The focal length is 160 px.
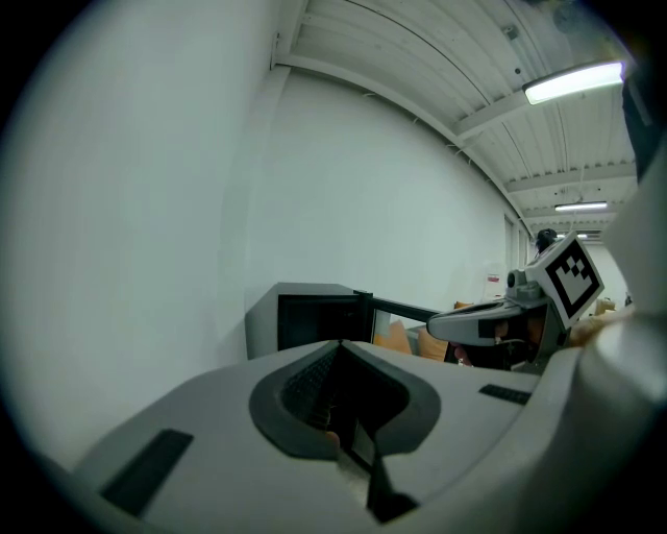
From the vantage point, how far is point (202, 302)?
1.840 ft

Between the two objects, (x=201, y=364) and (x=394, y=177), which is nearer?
(x=201, y=364)

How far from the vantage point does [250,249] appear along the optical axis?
81.1 centimetres

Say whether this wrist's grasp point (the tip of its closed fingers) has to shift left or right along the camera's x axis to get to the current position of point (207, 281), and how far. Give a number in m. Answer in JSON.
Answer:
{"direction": "left", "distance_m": 0.600}

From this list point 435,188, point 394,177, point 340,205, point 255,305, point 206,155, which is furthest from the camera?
point 435,188

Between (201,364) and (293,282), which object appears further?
(293,282)

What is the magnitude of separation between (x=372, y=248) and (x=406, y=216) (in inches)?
17.13

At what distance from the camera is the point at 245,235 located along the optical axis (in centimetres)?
74.9

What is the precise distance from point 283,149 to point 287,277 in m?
0.806

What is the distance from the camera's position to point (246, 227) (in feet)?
2.460

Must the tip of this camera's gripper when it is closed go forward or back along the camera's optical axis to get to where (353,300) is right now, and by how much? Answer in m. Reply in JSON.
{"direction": "forward", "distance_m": 0.550}

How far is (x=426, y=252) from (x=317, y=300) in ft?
3.697

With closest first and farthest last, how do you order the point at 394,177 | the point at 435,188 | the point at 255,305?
the point at 255,305, the point at 394,177, the point at 435,188

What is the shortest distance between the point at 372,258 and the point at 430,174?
43.56 inches

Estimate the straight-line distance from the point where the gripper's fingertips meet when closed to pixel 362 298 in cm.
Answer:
57.3

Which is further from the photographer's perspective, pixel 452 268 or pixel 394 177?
pixel 452 268

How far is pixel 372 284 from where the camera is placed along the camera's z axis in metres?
1.089

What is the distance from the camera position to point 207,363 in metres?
0.536

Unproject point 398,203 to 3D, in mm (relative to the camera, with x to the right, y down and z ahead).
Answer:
(496, -479, 1150)

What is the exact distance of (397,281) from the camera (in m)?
1.166

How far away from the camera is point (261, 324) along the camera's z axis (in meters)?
0.847

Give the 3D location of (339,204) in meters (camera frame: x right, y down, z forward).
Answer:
(0.023, -0.387, 0.982)

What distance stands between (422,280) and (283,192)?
126.6 centimetres

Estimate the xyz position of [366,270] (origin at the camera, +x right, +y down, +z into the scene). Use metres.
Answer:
(0.210, 0.042, 1.068)

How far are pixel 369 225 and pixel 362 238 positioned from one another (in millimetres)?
108

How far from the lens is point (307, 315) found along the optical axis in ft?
2.935

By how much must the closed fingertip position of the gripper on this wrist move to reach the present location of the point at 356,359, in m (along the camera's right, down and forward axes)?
(0.005, 0.003, -0.025)
